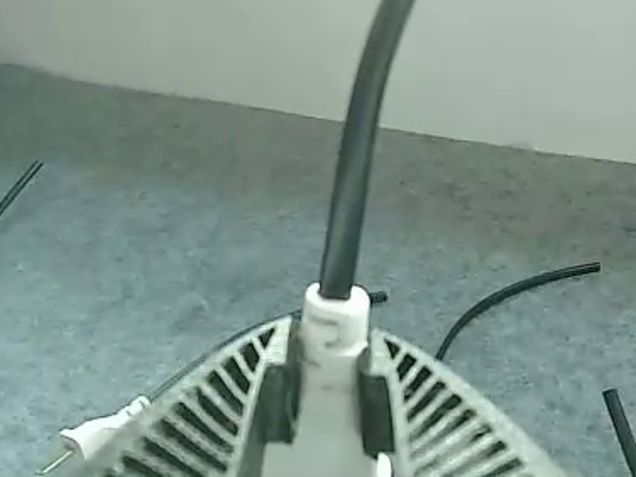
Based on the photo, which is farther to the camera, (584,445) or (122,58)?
(122,58)

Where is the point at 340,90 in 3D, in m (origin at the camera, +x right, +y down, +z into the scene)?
(0.016, -0.105, 0.538)

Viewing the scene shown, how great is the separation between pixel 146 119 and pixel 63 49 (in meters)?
0.14

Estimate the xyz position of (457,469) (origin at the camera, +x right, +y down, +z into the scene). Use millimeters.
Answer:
(16, 27, 90)

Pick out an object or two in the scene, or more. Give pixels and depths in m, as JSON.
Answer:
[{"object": "white two-prong plug", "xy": [322, 428], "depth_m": 0.119}]

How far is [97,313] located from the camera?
407 millimetres

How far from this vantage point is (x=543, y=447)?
297 mm

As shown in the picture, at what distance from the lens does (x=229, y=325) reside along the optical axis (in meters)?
0.38

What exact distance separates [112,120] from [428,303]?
33.2 centimetres

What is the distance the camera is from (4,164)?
0.56 meters

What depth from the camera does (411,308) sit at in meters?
0.37

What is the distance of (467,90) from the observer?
48.3 cm

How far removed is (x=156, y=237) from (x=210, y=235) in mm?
33

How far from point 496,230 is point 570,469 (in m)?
0.16

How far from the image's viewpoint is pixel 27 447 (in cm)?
33.9

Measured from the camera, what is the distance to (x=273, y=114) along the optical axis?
0.57 metres

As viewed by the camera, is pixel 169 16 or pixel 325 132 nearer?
pixel 325 132

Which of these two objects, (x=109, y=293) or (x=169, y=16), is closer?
(x=109, y=293)
